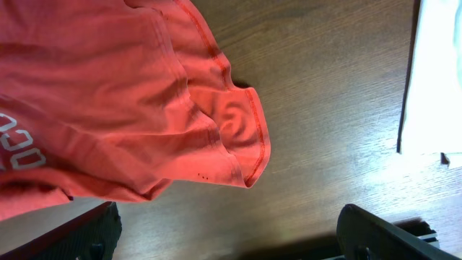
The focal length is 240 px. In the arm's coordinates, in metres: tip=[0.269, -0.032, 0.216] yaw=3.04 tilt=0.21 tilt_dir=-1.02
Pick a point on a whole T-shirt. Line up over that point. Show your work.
Whole T-shirt: pixel (128, 118)
Where the gripper would land: (251, 112)
Offset right in the image ≈ -0.169 m
Offset up in the image ≈ -0.011 m
Image right, in the arm's axes = (cos(yaw), sin(yaw)) = (cos(3.04), sin(3.04)) = (-0.995, 0.101)
Image up, in the arm's axes = (-sin(yaw), cos(yaw)) = (-0.101, -0.995)
Move = offset right * image right + offset up * image up = -0.169 * (-0.995, 0.101) + (-0.011) * (-0.101, -0.995) = (0.169, -0.006) m
Target = tip + move = (0.269, -0.032) + (0.169, -0.006) = (0.438, -0.038) m
Distance to move = sqrt(0.169^2 + (-0.006)^2) = 0.169 m
Already lined up (within 0.02 m)? 0.169 >= 0.02, so no
